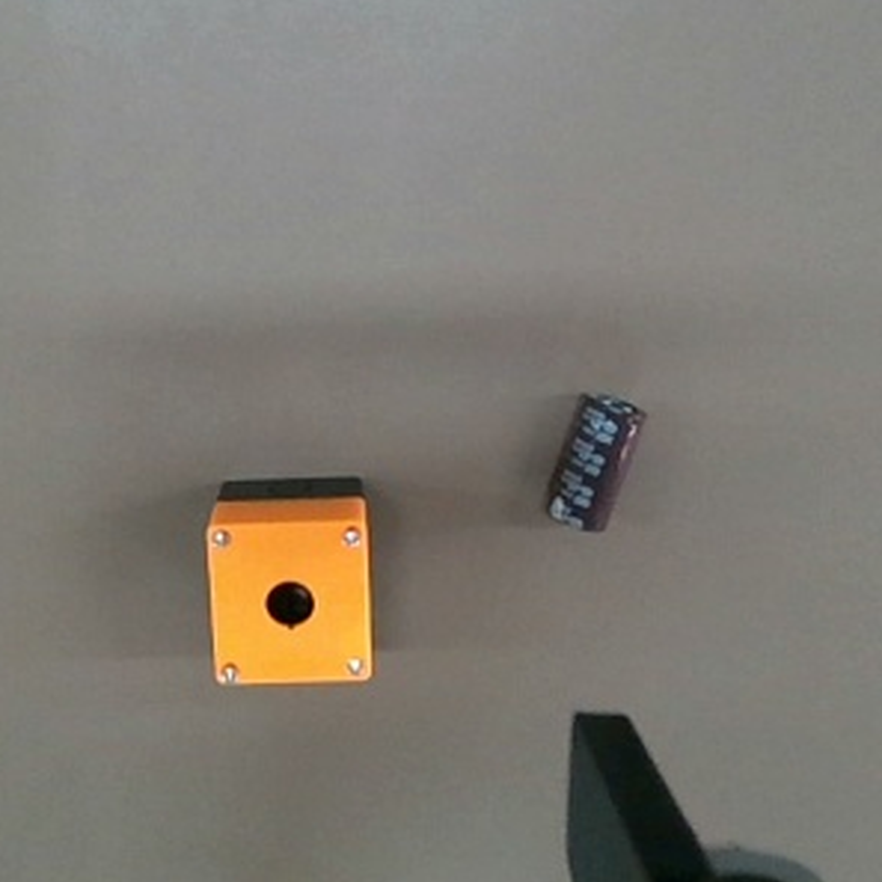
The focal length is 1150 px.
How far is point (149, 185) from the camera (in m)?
0.545
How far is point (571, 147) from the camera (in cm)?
53.9
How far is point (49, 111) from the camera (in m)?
0.539
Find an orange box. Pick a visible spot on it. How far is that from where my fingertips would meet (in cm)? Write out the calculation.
Where the fingertips would meet: pixel (243, 740), depth ~ 16.4 cm
Orange box: pixel (289, 541), depth ~ 51.5 cm
Forward = object depth - fingertip depth = 51.5 - 16.4 = 35.1 cm
Right of the fingertips ~ -0.3 cm
Down from the fingertips ~ 3.9 cm
Distance = sqrt(forward**2 + right**2 + down**2) = sqrt(35.1**2 + (-0.3)**2 + 3.9**2) = 35.3 cm
